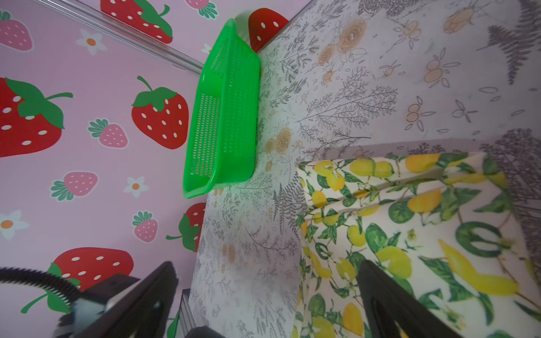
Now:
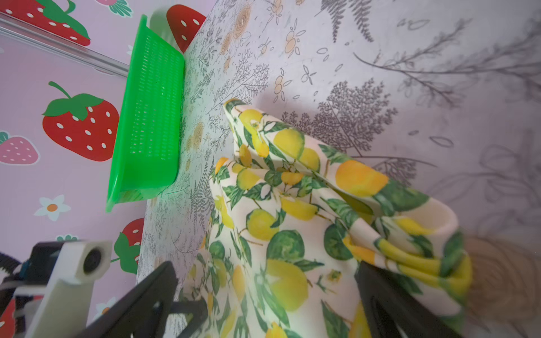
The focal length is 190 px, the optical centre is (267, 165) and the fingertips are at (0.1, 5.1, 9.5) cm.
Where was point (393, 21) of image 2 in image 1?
out of view
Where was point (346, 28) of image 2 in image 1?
[532, 73]
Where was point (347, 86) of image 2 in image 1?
[531, 134]
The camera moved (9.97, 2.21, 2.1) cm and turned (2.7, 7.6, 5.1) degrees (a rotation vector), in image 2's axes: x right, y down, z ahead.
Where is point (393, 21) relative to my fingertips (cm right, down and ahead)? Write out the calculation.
Match in image 1: out of view, so can't triangulate
Depth by eye ≈ 10.9 cm
Right of the camera ≈ 7.3 cm
Down from the camera ≈ -7.8 cm
From the fingertips = (right, down, depth) - fingertips = (7.3, -7.8, 10.9) - (0.1, 5.1, 9.5) = (7.2, -12.9, 1.4) cm
Would closing now pinch that exact spot? no
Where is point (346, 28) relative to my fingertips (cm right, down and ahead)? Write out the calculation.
Match in image 1: (532, 73)
Lens distortion: small
Without the rotation = (532, 73) rotated by (-2.7, -7.6, -5.1) degrees = (458, 78)
Parallax in x = 458 - 346 = 112 px
Pixels from centre = 458 - 267 = 191 px
Depth = (focal length · move right - pixels from centre · move ahead) / parallax = (190 · 9.97 - 191 · 2.1) / 112 = (1894.3 - 401.1) / 112 = 1493.2 / 112 = 13.3 cm
Right of the camera ≈ 5.6 cm
Down from the camera ≈ -9.0 cm
From the fingertips = (right, down, depth) - fingertips = (5.6, -9.0, 13.3) - (0.1, 5.1, 9.5) = (5.5, -14.1, 3.8) cm
Would closing now pinch that exact spot? no
